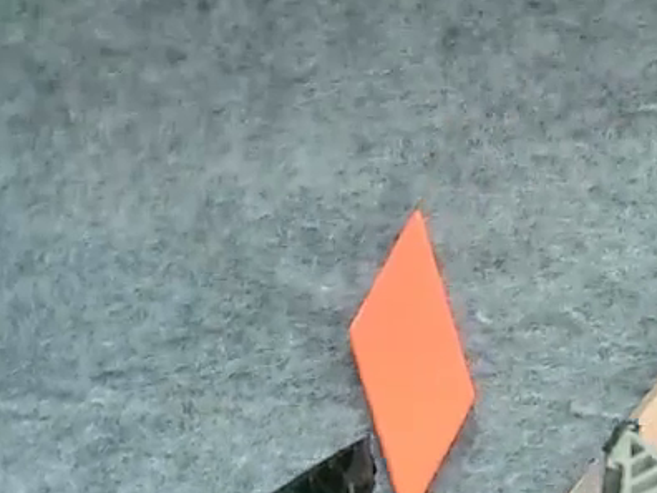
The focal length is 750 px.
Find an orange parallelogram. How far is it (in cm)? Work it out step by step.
Position in the image: (413, 361)
Opposite edges: (360, 379), (464, 349)
Size in the image = sqrt((464 - 360)^2 + (379 - 349)^2) = 108 px
Real size ≈ 2.6 cm
Distance = focal length * real size / size in the image = 750 * 2.6 / 108 = 18.1 cm
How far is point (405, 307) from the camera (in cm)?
18.1
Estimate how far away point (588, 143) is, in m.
0.19
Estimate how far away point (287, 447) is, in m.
0.19
